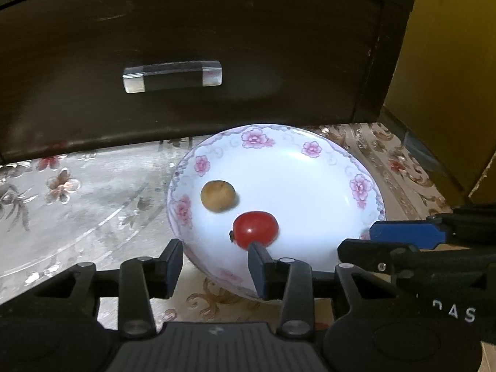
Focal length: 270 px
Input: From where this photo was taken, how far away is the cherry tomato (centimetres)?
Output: 19
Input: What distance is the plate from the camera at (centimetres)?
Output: 24
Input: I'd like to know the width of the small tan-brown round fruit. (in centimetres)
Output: 3
